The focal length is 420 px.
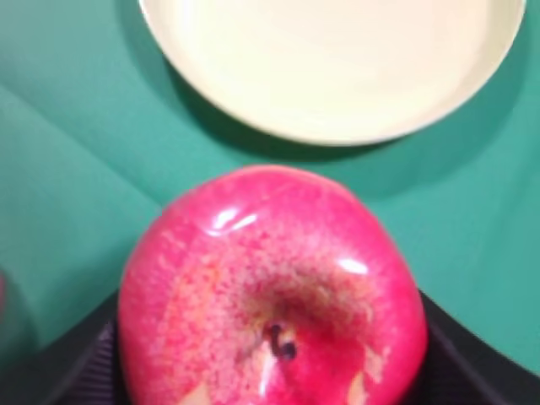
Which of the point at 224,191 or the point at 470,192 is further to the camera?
the point at 470,192

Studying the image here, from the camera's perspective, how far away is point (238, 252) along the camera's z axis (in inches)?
3.34

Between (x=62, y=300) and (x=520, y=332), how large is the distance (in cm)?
21.4

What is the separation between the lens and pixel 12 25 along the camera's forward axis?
219 millimetres

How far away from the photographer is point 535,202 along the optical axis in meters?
0.216

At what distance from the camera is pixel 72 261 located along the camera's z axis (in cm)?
19.5

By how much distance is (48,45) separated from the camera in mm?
218

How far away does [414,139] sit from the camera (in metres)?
0.219

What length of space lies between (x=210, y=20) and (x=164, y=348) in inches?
7.38

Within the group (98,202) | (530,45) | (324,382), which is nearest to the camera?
(324,382)

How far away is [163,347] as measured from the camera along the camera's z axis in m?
0.081

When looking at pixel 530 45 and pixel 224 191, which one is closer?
pixel 224 191

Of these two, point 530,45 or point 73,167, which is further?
point 530,45

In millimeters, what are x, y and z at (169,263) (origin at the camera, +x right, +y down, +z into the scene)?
(-20, 14, 85)

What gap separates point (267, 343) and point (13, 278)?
0.517 feet

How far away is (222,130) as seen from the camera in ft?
0.701

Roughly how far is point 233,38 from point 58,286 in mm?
150

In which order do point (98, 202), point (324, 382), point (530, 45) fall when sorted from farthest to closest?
point (530, 45) > point (98, 202) > point (324, 382)

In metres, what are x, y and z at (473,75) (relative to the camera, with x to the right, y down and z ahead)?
(0.104, -0.061, 0.214)

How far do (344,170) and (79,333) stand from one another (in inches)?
6.05

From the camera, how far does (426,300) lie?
0.104m

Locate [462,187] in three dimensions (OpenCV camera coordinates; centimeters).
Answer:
(9.9, -0.4, 21.5)
